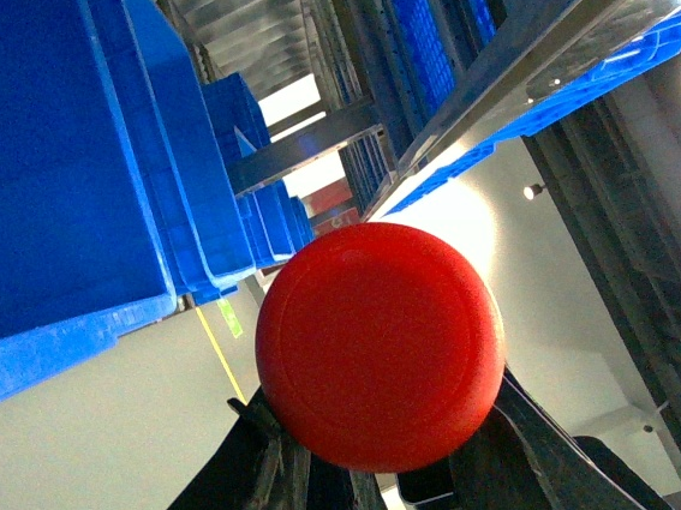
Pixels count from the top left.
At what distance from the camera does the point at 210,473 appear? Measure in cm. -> 6.4 centimeters.
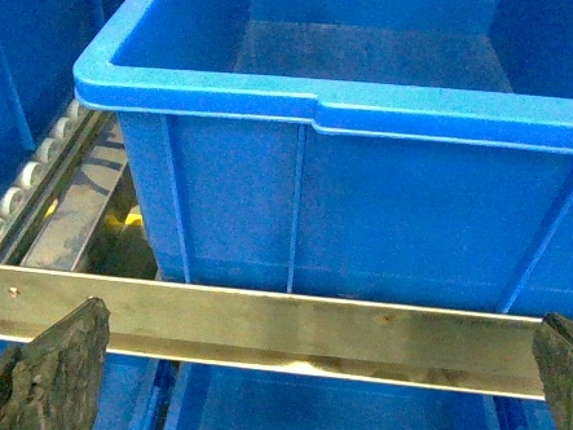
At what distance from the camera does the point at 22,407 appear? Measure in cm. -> 7.4 centimeters.
